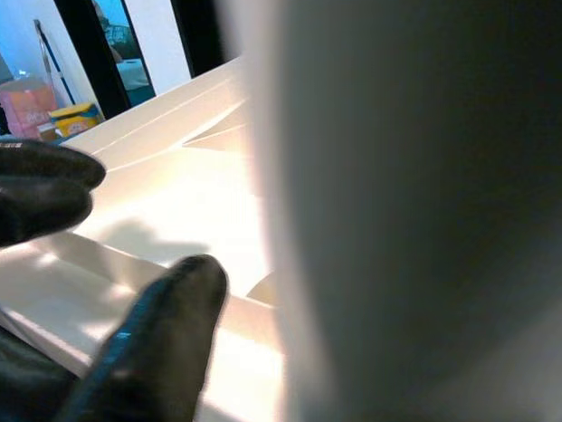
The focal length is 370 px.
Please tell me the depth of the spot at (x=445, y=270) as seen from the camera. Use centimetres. Roughly 7.0 cm.
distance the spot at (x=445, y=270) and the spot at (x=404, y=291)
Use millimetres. Looks like 9 mm.
